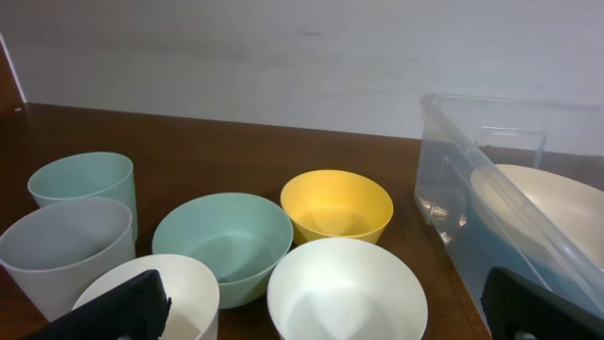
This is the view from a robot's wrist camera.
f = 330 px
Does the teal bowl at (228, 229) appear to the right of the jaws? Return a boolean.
False
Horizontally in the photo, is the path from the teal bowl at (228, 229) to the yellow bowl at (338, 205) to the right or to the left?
Right.
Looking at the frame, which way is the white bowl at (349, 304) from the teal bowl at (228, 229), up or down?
Down.
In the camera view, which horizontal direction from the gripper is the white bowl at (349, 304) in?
Right.
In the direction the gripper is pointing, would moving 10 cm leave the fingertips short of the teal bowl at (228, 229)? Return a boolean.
True
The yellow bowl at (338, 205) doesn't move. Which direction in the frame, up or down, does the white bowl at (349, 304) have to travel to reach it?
Up.
